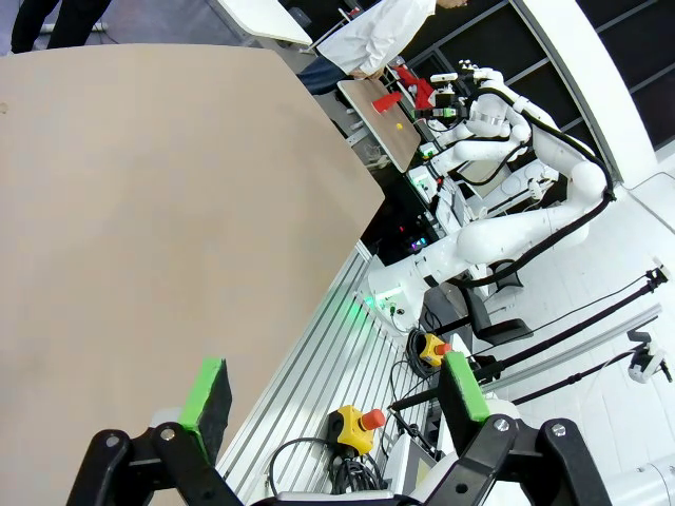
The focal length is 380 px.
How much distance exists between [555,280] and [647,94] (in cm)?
260.4

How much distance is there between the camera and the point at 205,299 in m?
0.456

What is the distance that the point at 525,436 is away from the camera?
3.91 inches

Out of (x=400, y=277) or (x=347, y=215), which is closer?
(x=347, y=215)

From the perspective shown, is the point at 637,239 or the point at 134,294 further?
the point at 637,239

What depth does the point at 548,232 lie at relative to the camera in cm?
83.0

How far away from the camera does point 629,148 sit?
3452 mm

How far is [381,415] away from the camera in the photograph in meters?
0.686

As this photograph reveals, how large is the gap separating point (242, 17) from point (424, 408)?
131.1 cm

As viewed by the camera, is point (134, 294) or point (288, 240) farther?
point (288, 240)

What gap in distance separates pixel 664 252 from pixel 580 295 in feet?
3.268

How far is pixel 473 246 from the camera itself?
3.049 ft

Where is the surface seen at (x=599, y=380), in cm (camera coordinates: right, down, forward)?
(198.5, 91.3, 230.7)

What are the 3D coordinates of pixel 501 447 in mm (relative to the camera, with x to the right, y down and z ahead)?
(46, 52, 90)

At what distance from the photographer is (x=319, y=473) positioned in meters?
0.628

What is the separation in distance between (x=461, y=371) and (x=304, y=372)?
63.6 cm

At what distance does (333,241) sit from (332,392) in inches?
12.39

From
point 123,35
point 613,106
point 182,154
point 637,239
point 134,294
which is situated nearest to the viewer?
point 134,294

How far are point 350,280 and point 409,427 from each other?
420 millimetres

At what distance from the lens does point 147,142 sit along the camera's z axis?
19.18 inches

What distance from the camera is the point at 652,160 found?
3.431m

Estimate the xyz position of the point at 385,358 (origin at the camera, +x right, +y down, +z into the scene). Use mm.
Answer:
(131, 266, 992)

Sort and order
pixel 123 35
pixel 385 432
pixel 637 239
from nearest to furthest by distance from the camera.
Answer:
pixel 385 432 < pixel 123 35 < pixel 637 239
